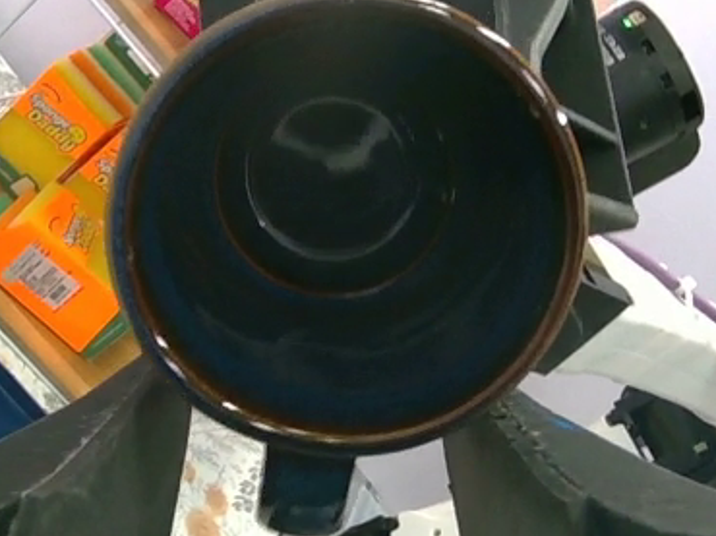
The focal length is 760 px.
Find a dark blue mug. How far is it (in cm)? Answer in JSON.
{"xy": [349, 219], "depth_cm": 12.4}
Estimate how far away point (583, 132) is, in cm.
19.1
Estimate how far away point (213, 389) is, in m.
0.104
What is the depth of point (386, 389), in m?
0.112
